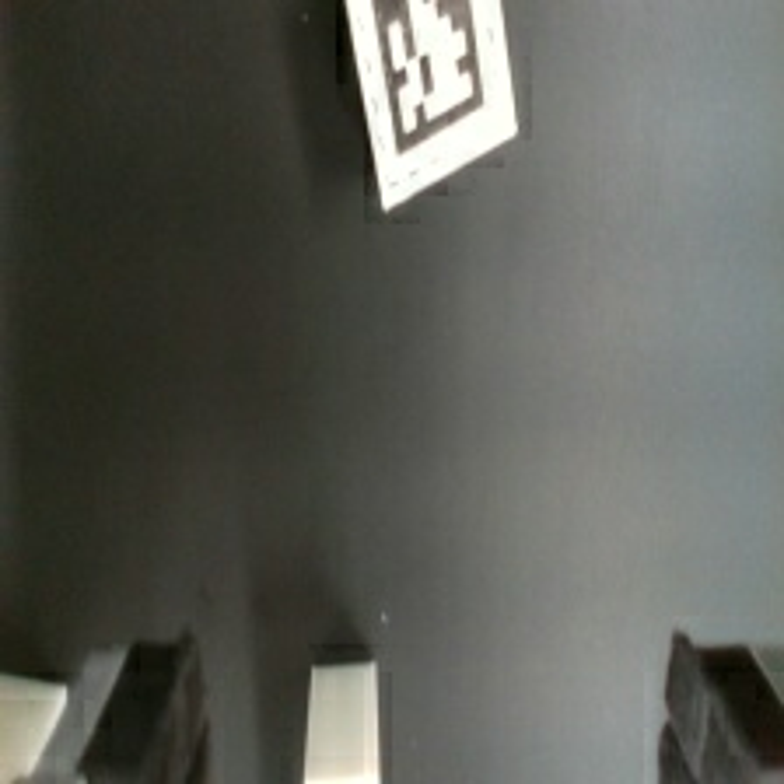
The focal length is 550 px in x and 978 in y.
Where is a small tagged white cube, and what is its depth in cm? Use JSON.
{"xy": [341, 747], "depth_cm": 15.8}
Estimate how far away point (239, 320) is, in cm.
15.5
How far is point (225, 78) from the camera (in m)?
0.144
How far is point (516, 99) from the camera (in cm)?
15.0
